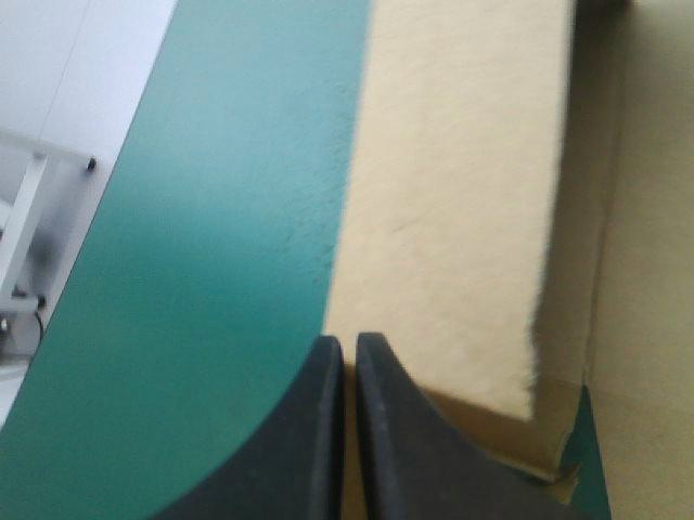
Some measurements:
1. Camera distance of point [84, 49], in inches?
Approximately 72.0 in
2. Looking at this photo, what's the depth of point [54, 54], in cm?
Approximately 191.3 cm
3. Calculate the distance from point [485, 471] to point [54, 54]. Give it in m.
Approximately 2.217 m
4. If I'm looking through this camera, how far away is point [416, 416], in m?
Approximately 0.082 m
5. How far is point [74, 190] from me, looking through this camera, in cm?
Approximately 169.1 cm
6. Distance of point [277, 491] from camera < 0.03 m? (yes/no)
No
